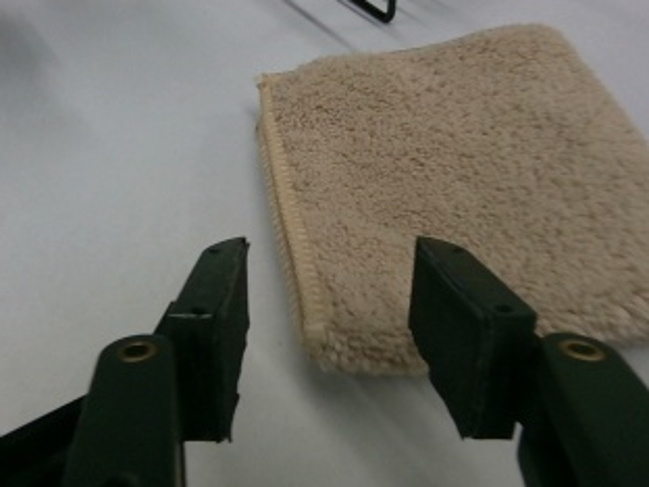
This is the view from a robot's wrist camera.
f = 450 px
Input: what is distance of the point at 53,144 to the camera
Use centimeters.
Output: Its depth is about 18.7 centimeters.
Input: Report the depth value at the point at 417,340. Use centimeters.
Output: Maybe 9.7 centimeters.
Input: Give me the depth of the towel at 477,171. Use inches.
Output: The camera is 6.3 inches from the towel at 477,171.
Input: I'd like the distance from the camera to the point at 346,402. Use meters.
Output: Roughly 0.133 meters.
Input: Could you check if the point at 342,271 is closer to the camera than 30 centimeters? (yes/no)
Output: Yes.
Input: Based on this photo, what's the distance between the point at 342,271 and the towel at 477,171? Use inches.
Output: 2.6 inches
